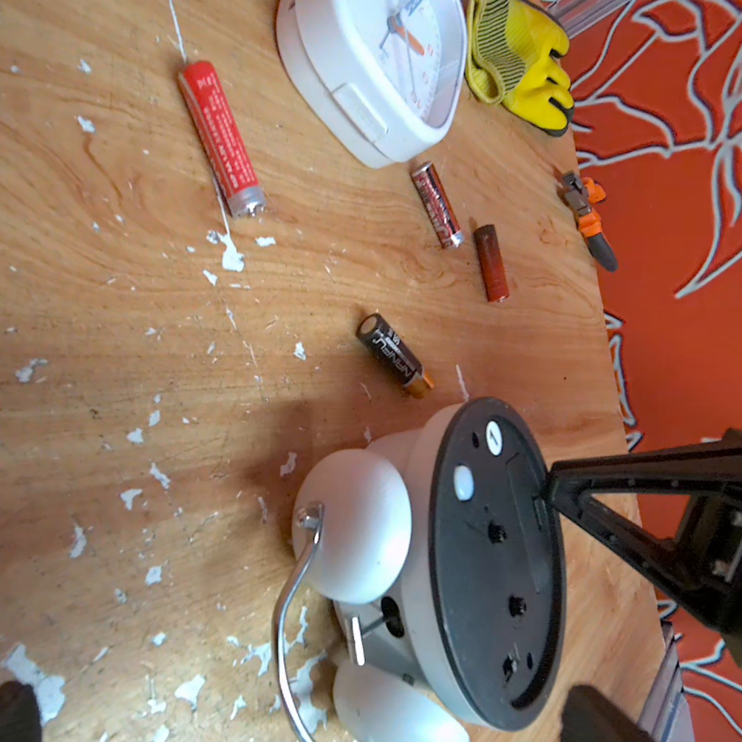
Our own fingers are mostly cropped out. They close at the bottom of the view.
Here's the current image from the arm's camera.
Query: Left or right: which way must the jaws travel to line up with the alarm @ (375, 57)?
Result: right
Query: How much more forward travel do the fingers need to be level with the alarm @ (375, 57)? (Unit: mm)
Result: 192
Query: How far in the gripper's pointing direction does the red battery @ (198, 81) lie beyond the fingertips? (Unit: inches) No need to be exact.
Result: 6
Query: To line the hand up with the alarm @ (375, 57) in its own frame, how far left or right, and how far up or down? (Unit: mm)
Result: 26 right, 124 up
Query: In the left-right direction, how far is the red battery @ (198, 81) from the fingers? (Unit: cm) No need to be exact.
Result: 4 left
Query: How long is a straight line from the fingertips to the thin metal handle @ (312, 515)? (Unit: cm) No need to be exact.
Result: 6
